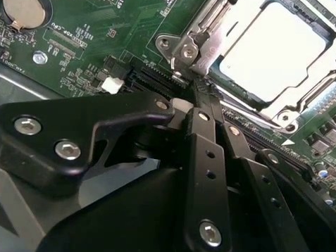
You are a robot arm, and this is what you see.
### Need depth of the cpu cover located at (238,16) from the camera. Give it in centimetres.
13 centimetres

### Can you measure the spot at pixel (165,0) to the cpu cover located at (238,16) in centimetres?
4 centimetres

### does the spot at pixel (165,0) sit closer to the lens than the spot at pixel (271,118) does
yes

### Of the two, the spot at pixel (311,158) and the spot at pixel (257,27), which one is farther back?
the spot at pixel (311,158)

### Is the spot at pixel (184,235) nearer to the point the photo was taken from than the spot at pixel (241,89)?
yes

### Please tell me the depth of the spot at pixel (258,29) as seen from the camera. Give it in centimetres.
13 centimetres

